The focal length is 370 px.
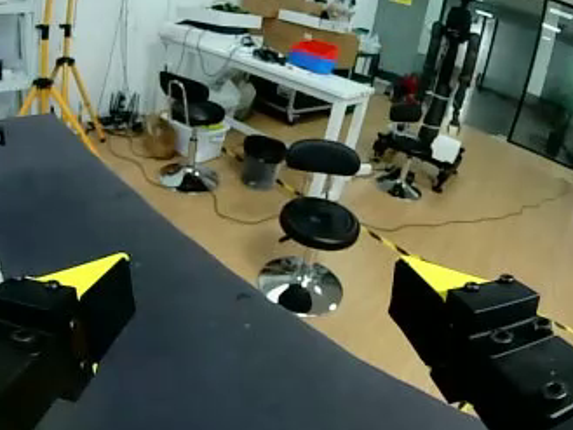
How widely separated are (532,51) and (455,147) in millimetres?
2427

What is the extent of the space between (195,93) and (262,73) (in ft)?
1.358

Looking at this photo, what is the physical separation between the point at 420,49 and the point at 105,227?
5.036 meters

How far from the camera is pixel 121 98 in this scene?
243.0cm

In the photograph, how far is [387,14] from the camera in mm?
4495

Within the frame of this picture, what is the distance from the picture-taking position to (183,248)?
0.493m

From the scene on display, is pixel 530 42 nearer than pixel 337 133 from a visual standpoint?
No

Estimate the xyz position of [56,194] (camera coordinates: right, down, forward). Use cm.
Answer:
(-37.2, -1.8, 51.4)

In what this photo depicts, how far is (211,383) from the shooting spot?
329mm

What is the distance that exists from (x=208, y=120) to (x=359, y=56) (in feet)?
8.133

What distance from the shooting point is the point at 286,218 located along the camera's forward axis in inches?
52.95

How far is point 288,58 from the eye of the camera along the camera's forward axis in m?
1.966

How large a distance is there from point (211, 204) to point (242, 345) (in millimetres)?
1618

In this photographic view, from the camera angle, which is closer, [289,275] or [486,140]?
[289,275]

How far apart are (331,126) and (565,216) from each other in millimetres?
2437

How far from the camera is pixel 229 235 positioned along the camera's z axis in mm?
1746

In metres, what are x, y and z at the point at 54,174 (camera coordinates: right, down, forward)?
(-0.408, -0.054, 0.555)

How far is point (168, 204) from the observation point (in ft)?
6.068

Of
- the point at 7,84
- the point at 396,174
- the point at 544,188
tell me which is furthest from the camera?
the point at 544,188

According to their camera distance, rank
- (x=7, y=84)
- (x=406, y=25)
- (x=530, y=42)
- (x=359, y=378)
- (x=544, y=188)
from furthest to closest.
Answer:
1. (x=406, y=25)
2. (x=530, y=42)
3. (x=544, y=188)
4. (x=7, y=84)
5. (x=359, y=378)

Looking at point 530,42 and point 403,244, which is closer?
point 403,244

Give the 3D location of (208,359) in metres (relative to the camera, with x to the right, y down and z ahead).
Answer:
(-0.077, 0.152, 0.353)

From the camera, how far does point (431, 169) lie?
2.965 meters
